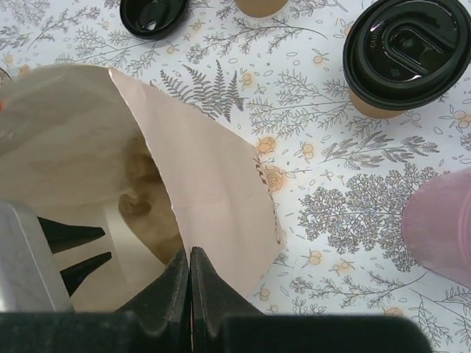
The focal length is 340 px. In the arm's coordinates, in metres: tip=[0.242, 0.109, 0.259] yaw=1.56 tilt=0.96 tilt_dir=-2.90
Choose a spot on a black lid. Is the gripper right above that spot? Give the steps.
Black lid: pixel (150, 19)
Going straight down, the gripper lands at: (266, 238)
Gap right in the picture ≈ -0.141 m
Gap up in the picture ≈ 0.273 m
Picture right, in the arm's axes = (cos(yaw), sin(yaw)) = (cos(1.56), sin(1.56)) = (0.011, 1.000)
Picture up, in the arm's axes = (-sin(yaw), cos(yaw)) = (-1.000, 0.011)
Move = gap right × picture right + gap up × picture up = -0.141 × (0.011, 1.000) + 0.273 × (-1.000, 0.011) = (-0.275, -0.138) m
Goal = tip + move = (0.242, 0.109) + (-0.275, -0.138) = (-0.033, -0.029) m
Length of the move = √((-0.275)² + (-0.138)²) = 0.308 m
Lined up (within 0.02 m)? 0.308 ≥ 0.02, so no
